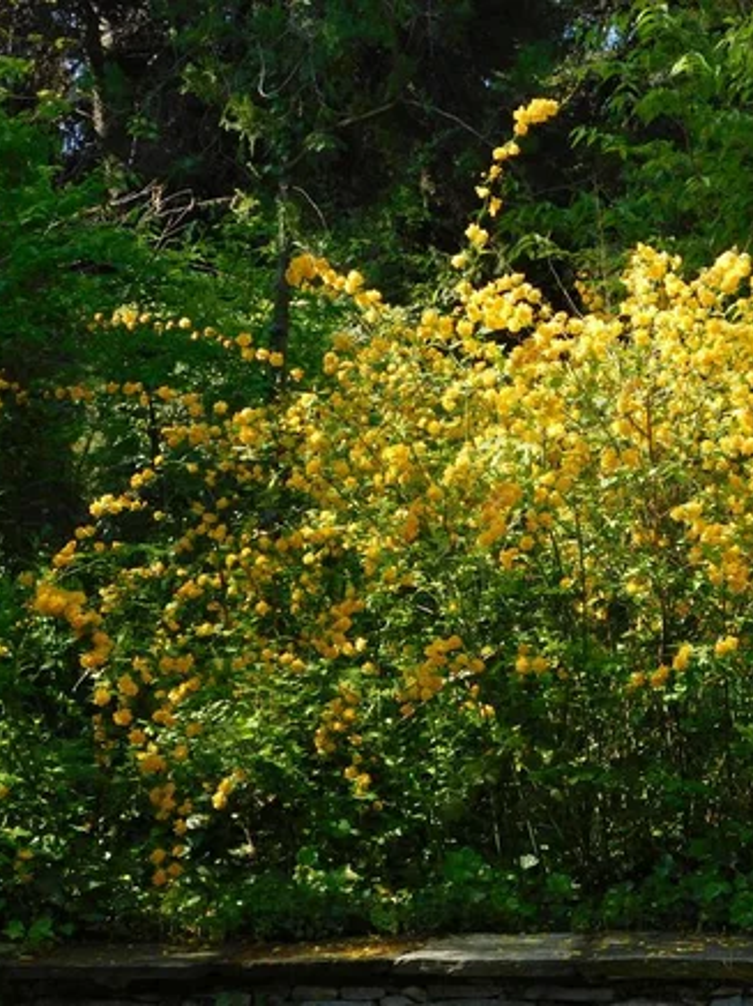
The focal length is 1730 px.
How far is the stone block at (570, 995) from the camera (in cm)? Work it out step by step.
Edge pixels: (523, 996), (615, 996)
Actual size ≈ 22.0 cm
Size in pixels = 615 − 523 = 92 px
Depth = focal length × actual size / size in pixels = 1730 × 22.0 / 92 = 413.7 cm
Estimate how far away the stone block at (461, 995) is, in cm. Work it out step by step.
Edge pixels: (429, 997), (501, 997)
Actual size ≈ 17.2 cm
Size in pixels = 501 − 429 = 72 px
Depth = focal length × actual size / size in pixels = 1730 × 17.2 / 72 = 413.3 cm
